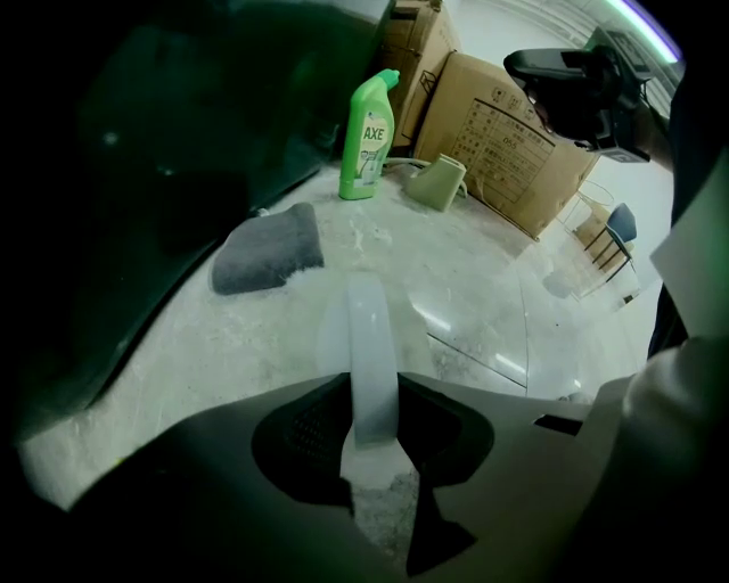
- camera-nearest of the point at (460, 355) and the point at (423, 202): point at (460, 355)
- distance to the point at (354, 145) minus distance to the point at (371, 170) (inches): -1.7
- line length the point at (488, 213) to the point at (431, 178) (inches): 11.5
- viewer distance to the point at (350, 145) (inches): 8.7
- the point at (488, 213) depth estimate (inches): 18.0
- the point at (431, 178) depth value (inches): 12.3
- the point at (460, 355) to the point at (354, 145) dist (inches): 13.1
